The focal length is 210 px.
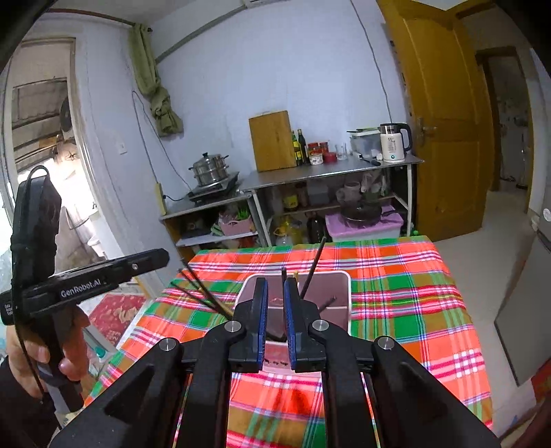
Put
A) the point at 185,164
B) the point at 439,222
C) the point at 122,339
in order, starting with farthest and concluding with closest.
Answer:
the point at 185,164, the point at 439,222, the point at 122,339

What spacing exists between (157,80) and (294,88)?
1094 mm

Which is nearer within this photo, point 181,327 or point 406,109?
point 181,327

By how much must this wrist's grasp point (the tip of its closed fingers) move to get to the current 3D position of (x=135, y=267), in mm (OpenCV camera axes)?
(-124, -5, 27)

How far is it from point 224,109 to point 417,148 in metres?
1.46

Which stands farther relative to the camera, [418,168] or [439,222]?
[439,222]

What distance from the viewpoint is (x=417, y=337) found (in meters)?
0.26

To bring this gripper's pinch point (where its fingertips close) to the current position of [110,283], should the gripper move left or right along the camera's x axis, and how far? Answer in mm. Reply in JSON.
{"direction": "left", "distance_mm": 119}

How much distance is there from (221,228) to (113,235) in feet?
2.58

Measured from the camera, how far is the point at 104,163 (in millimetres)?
946

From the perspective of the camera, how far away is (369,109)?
1317mm

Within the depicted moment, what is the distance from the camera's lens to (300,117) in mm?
1433

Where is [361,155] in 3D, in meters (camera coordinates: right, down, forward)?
(0.620, -0.531, 1.340)

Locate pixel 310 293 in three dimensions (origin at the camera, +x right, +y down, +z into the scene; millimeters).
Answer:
(53, 90, 295)

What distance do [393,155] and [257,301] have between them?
1295 millimetres

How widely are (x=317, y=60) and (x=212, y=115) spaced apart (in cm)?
94.3

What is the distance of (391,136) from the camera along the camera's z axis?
3.306 ft

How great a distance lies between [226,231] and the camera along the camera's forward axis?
1.43 meters

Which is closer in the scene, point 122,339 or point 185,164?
point 122,339

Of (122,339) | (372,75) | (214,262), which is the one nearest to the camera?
(214,262)

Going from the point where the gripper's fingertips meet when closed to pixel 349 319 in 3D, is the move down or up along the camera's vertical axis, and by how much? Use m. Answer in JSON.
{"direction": "down", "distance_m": 0.071}

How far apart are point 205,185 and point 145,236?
55.5 centimetres

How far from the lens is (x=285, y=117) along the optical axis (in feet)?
4.60

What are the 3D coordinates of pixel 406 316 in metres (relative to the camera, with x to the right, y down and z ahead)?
(0.233, 0.149, 0.298)

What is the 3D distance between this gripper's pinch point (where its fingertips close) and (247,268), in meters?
0.47

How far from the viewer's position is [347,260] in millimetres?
505

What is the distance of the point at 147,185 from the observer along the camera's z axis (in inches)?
51.30
